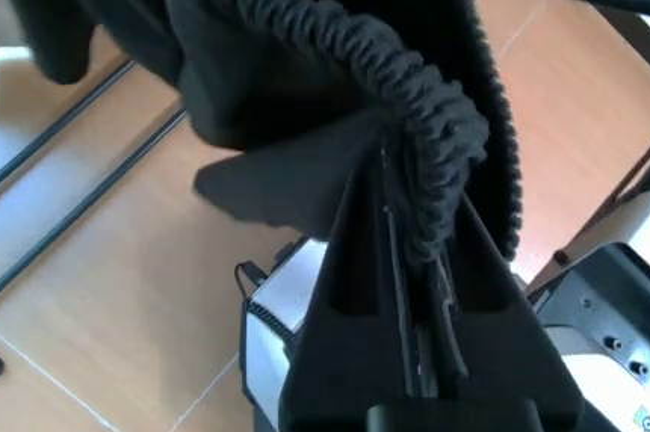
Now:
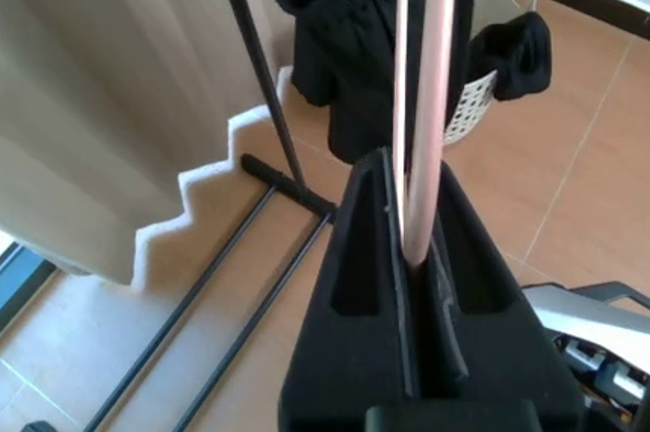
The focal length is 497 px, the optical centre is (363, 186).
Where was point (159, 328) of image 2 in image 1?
[1, 167]
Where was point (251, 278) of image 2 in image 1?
[117, 135]
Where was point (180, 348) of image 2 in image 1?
[25, 192]
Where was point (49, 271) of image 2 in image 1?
out of view
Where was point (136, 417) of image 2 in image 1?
out of view
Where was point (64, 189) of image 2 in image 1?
out of view
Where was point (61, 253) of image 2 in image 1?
out of view
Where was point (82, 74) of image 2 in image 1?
out of view
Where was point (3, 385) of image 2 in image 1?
out of view
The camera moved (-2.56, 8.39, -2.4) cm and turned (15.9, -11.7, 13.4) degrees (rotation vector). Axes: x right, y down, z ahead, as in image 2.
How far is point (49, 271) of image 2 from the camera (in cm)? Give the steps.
Match in image 1: out of view, so can't triangulate
Estimated depth: about 119.6 cm
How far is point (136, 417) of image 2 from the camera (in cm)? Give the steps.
Match in image 1: out of view, so can't triangulate
Estimated depth: about 108.7 cm
